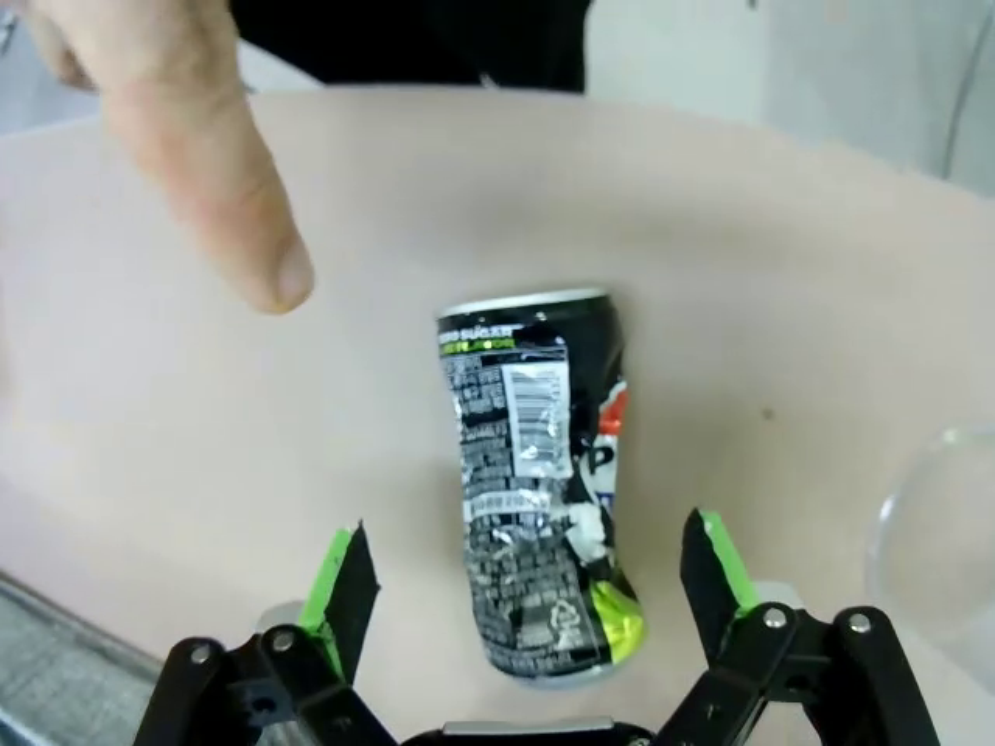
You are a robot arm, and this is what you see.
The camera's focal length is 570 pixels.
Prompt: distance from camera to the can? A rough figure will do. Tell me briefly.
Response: Depth: 14 centimetres.

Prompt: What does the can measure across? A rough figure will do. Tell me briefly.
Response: Approximately 4 centimetres.

